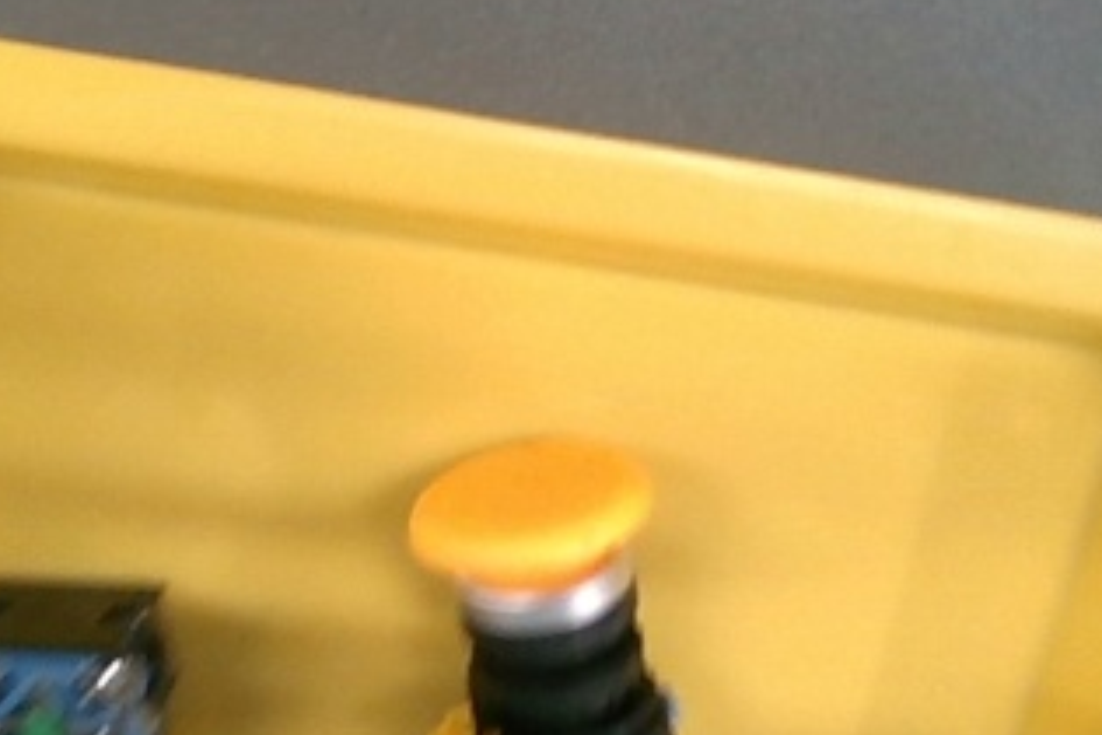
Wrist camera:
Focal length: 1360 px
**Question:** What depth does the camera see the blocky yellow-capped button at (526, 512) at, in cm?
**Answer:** 21.2 centimeters

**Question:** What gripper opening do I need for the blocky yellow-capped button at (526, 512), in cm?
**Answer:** 3.7 centimeters

